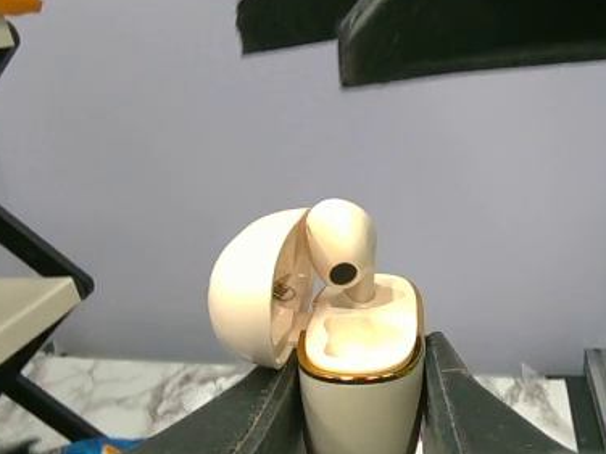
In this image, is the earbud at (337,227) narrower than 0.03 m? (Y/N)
Y

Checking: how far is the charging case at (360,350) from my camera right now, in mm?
111

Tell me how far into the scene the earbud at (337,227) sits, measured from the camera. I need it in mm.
125

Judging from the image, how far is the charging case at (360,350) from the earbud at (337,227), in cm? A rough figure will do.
3

